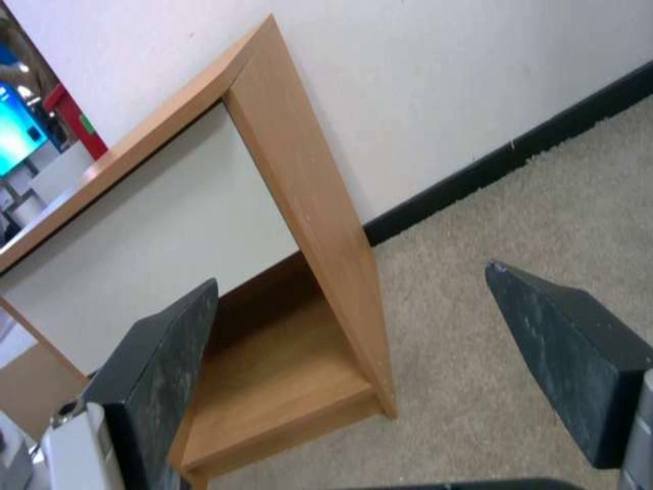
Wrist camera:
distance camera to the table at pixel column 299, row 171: 44.7 cm
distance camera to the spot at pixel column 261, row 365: 62.8 cm
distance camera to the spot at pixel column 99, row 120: 68.1 cm
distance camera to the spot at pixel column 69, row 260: 40.9 cm
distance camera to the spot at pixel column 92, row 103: 66.4 cm
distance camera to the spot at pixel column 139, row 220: 39.0 cm
